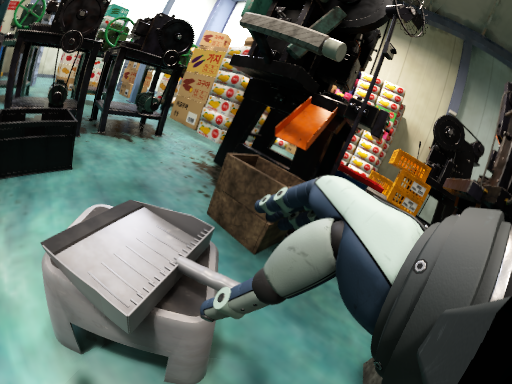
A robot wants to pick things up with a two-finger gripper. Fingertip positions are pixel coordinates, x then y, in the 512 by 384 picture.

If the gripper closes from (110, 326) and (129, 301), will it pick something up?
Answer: Yes

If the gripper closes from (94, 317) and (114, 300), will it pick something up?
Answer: Yes

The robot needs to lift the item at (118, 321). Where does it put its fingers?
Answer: [[162, 269], [170, 295]]

